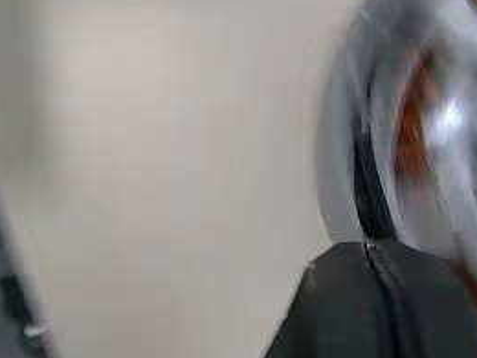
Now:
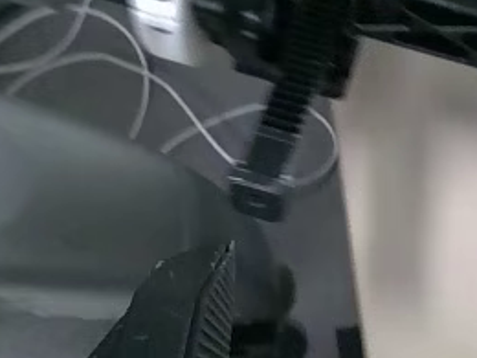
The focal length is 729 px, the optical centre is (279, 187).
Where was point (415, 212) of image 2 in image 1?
[29, 80]
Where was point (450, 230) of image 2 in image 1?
[72, 90]
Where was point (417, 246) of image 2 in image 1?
[39, 120]
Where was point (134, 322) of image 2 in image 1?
on the gripper
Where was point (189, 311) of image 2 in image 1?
on the gripper
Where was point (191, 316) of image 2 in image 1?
on the gripper
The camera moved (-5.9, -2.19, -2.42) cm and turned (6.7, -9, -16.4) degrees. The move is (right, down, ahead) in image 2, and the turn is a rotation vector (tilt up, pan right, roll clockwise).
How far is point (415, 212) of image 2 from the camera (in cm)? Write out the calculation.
Same point in image 1: (29, 80)
Lens distortion: small
Without the rotation = (29, 80) rotated by (-6.7, 9, 16.4) degrees = (179, 121)
Shift in x = 179 - 415 = -236 px
Pixels from centre = 179 - 279 = -100 px
Depth = (focal length · move right - pixels from centre · move ahead) / shift = (729 · (-5.9) - (-100) · (-2.42)) / (-236) = (-4301.1 - 242) / (-236) = -4543.1 / (-236) = 19.3 cm
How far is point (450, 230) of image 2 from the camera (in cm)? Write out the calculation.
Same point in image 1: (72, 90)
Lens distortion: small
Without the rotation = (72, 90) rotated by (-6.7, 9, 16.4) degrees = (214, 140)
Shift in x = 214 - 450 = -236 px
Pixels from centre = 214 - 279 = -65 px
Depth = (focal length · move right - pixels from centre · move ahead) / shift = (729 · (-5.9) - (-65) · (-2.42)) / (-236) = (-4301.1 - 157.3) / (-236) = -4458.4 / (-236) = 18.9 cm
